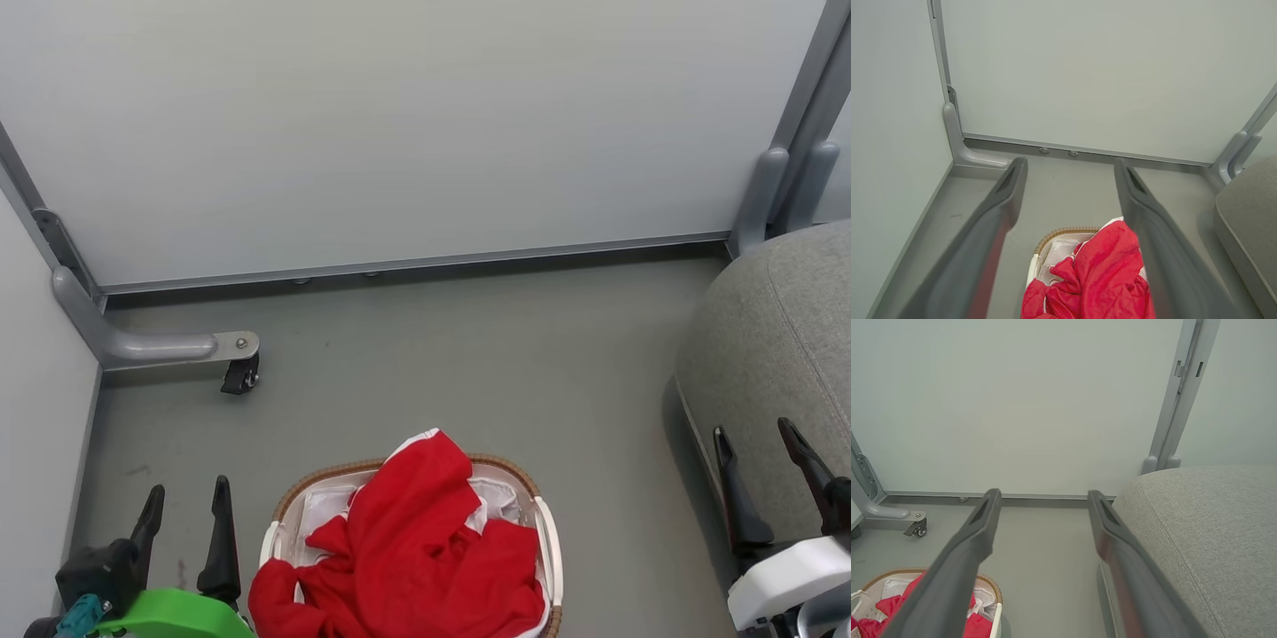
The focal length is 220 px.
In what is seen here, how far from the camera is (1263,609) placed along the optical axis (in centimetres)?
21.6

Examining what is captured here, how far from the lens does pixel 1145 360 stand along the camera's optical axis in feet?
1.869

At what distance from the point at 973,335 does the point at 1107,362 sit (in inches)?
13.42

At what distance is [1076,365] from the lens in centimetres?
56.3

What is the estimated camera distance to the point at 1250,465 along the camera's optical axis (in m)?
0.449

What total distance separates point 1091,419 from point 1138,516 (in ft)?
1.184

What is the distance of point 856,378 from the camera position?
1.749 feet

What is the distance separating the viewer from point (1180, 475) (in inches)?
16.17

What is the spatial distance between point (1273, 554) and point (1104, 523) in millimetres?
278

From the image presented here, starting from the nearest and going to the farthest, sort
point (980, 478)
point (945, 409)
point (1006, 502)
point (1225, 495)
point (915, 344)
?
point (1225, 495)
point (915, 344)
point (945, 409)
point (980, 478)
point (1006, 502)

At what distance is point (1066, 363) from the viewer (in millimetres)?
560

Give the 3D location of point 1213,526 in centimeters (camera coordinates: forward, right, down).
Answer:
(30.1, 19.2, 6.3)

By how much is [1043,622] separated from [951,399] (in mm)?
637

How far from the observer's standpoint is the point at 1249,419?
2.176 feet

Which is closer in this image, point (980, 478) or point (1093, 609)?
point (1093, 609)

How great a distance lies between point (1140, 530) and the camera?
0.353 metres

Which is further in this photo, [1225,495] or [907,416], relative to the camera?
[907,416]

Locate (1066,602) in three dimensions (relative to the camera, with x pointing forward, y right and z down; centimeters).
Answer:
(54.8, 0.5, 31.2)

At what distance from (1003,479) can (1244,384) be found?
0.742m

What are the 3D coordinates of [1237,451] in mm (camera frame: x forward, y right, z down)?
(719, 530, -82)

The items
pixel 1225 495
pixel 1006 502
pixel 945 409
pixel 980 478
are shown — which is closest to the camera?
pixel 1225 495

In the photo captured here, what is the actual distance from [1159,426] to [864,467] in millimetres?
990
